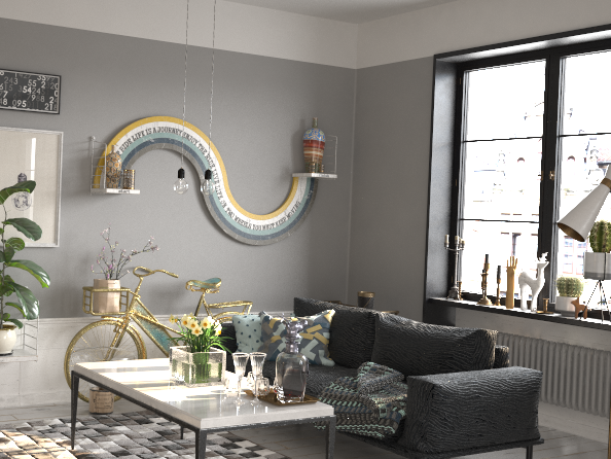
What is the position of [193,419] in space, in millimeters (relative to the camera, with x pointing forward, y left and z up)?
(3887, 480, -815)

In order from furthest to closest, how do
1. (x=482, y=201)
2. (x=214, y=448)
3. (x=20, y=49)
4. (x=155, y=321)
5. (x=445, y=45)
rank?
1. (x=482, y=201)
2. (x=445, y=45)
3. (x=155, y=321)
4. (x=20, y=49)
5. (x=214, y=448)

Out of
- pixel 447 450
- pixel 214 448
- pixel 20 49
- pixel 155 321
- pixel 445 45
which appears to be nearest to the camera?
pixel 447 450

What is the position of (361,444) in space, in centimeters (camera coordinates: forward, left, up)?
(563, -34, -131)

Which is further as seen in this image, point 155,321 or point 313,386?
point 155,321

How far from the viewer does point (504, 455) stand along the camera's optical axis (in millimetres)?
5556

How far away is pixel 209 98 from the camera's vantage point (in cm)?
690

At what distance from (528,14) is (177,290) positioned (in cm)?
315

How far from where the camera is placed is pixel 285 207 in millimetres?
7308

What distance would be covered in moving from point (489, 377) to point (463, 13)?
118 inches

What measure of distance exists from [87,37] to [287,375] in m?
3.23

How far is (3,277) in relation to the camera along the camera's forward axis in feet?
19.0

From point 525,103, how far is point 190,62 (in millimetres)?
41265

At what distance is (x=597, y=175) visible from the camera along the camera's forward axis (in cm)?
4266

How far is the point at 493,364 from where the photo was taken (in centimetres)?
525

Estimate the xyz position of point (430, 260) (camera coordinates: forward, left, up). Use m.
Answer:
(6.96, -0.93, -0.24)

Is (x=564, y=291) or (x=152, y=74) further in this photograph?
(x=152, y=74)

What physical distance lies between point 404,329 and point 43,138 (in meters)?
2.74

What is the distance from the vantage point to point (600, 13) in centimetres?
582

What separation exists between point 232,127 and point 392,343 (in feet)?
7.70

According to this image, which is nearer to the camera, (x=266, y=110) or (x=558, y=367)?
(x=558, y=367)

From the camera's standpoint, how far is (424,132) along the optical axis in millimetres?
7052

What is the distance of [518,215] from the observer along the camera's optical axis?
152 feet
